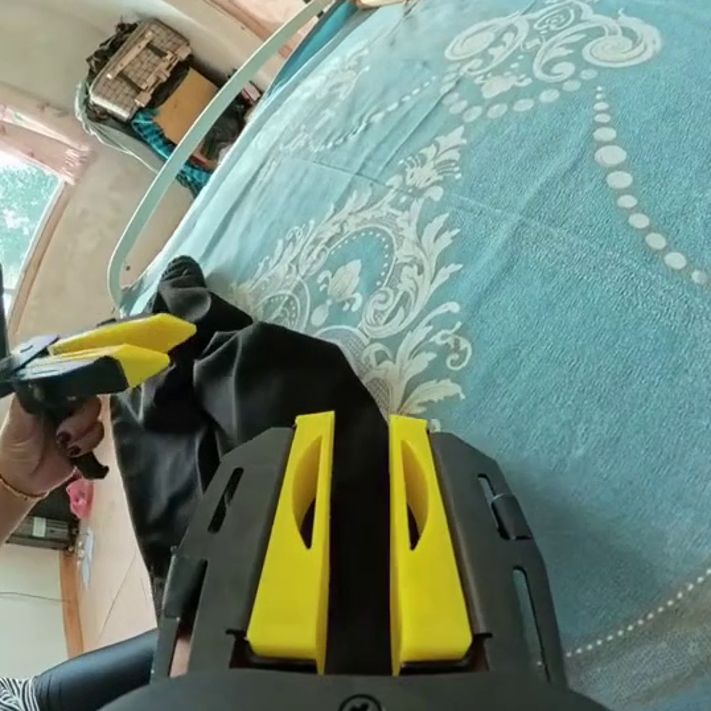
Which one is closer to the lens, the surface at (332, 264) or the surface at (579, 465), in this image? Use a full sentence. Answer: Between the surface at (332, 264) and the surface at (579, 465), the lens is nearest to the surface at (579, 465).
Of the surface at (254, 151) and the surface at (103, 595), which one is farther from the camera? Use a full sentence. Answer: Between the surface at (103, 595) and the surface at (254, 151), the greater distance from the camera belongs to the surface at (103, 595).
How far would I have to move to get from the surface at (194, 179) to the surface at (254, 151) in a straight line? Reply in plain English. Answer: Straight-line distance, the surface at (194, 179) to the surface at (254, 151): 1465 mm.
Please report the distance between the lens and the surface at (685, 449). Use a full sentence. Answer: The range from the camera to the surface at (685, 449) is 96 mm.
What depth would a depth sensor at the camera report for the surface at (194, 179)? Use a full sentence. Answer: The distance from the camera to the surface at (194, 179) comes out to 1693 mm.
